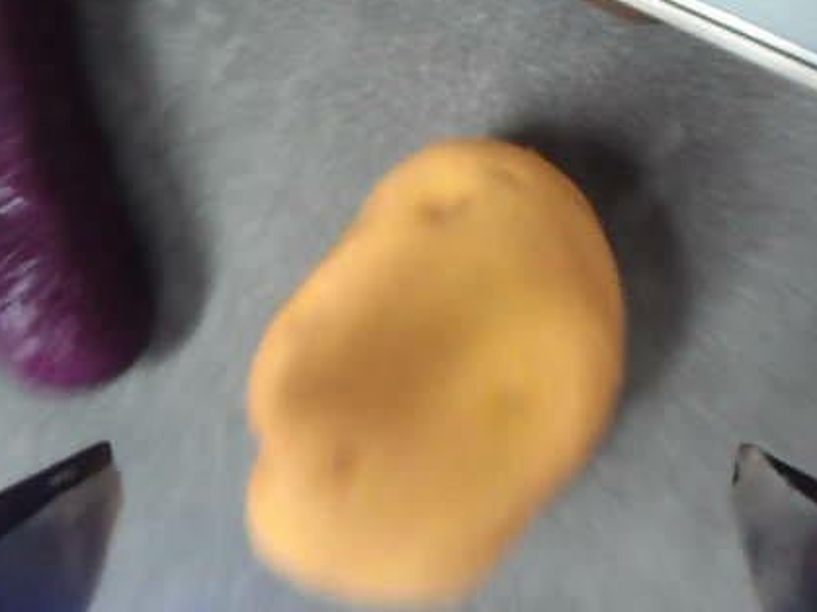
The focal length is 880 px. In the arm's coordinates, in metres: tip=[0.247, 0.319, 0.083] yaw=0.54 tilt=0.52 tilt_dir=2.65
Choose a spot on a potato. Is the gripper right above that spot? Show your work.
Potato: at (438, 376)
Going straight down, the gripper lands at: (452, 457)
Gap right in the picture ~ -0.002 m
Gap up in the picture ~ 0.014 m
Picture right, in the arm's axes = (cos(yaw), sin(yaw)) = (cos(0.54), sin(0.54)) = (0.858, 0.514)
Picture up, in the arm's axes = (-sin(yaw), cos(yaw)) = (-0.514, 0.858)
Move = gap right * picture right + gap up * picture up = -0.002 * (0.858, 0.514) + 0.014 * (-0.514, 0.858) = (-0.009, 0.011) m
Target = tip + move = (0.247, 0.319) + (-0.009, 0.011) = (0.238, 0.330) m
Distance to move = sqrt((-0.009)**2 + 0.011**2) = 0.014 m
Lined up (within 0.02 m)? 0.014 < 0.02, so yes
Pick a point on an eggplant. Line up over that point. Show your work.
Eggplant: at (47, 245)
Going straight down, the gripper lands at: (452, 457)
Gap right in the picture ~ -0.097 m
Gap up in the picture ~ 0.040 m
Picture right, in the arm's axes = (cos(yaw), sin(yaw)) = (cos(0.54), sin(0.54)) = (0.858, 0.514)
Picture up, in the arm's axes = (-sin(yaw), cos(yaw)) = (-0.514, 0.858)
Move = gap right * picture right + gap up * picture up = -0.097 * (0.858, 0.514) + 0.040 * (-0.514, 0.858) = (-0.104, -0.016) m
Target = tip + move = (0.247, 0.319) + (-0.104, -0.016) = (0.143, 0.303) m
Distance to move = sqrt((-0.104)**2 + (-0.016)**2) = 0.105 m
Lined up before the move (within 0.02 m)? 0.105 >= 0.02, so no
